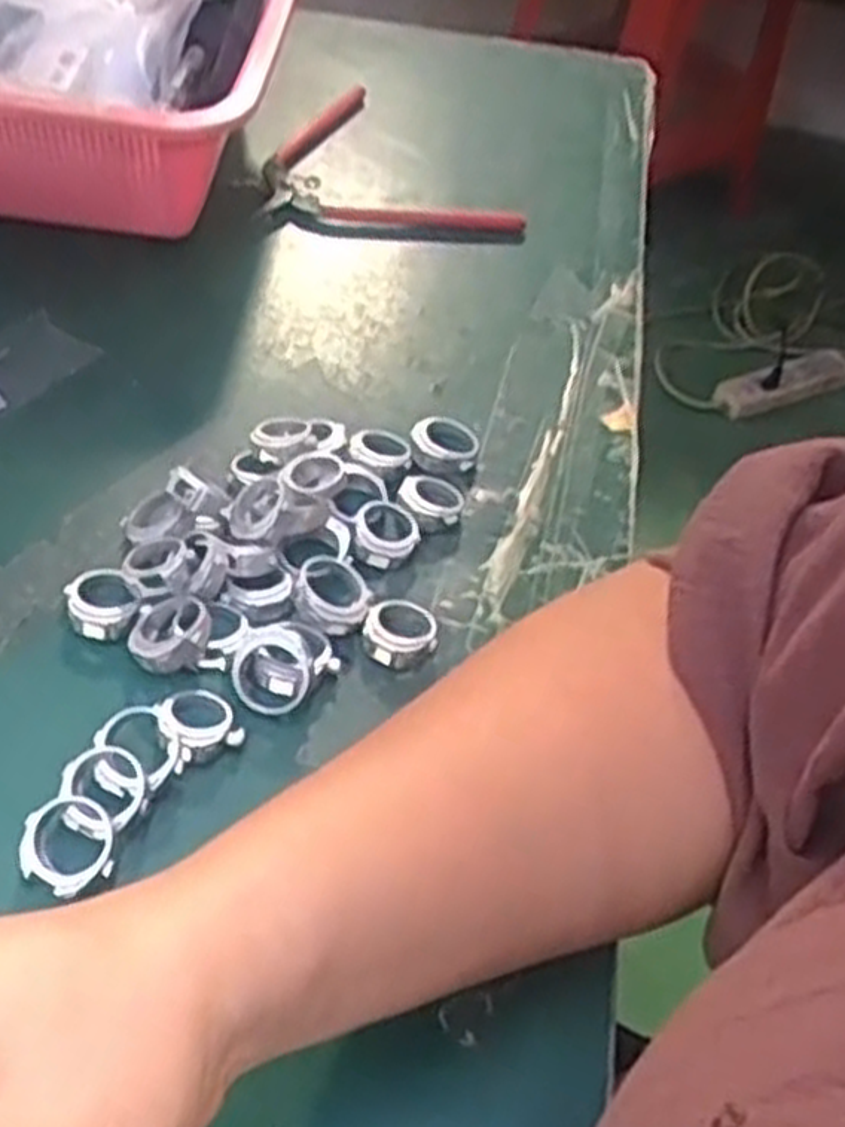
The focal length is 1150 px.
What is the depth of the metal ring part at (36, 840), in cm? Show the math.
Endpoints: (66, 796), (66, 900)
Physical span ≈ 3.1 cm
Span in the image = 900 - 796 = 104 px
Depth = focal length × physical span / span in the image = 1150 × 3.1 / 104 = 34.3 cm
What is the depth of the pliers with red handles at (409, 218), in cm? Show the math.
Endpoints: (262, 186), (522, 215)
Physical span ≈ 13.7 cm
Span in the image = √((522 - 262)² + (215 - 186)²) = 262 px
Depth = focal length × physical span / span in the image = 1150 × 13.7 / 262 = 60.1 cm
